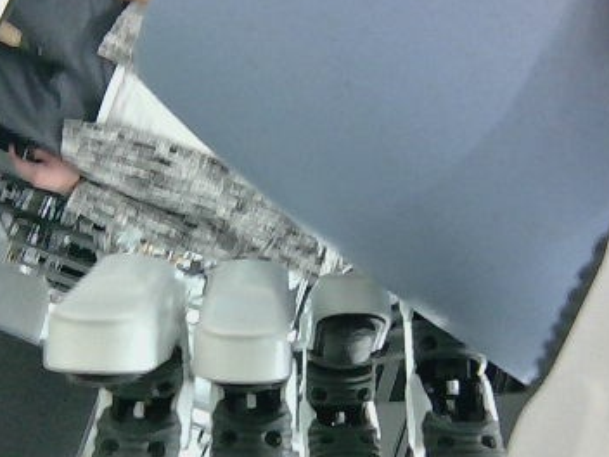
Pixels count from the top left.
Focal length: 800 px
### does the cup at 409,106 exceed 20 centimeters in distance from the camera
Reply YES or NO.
NO

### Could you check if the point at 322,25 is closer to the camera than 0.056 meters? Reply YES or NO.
NO

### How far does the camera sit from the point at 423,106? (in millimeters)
114 millimeters

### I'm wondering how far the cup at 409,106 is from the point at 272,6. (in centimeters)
2.5 centimeters

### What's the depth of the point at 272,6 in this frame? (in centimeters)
12.0 centimeters

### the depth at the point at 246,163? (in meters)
0.133 meters

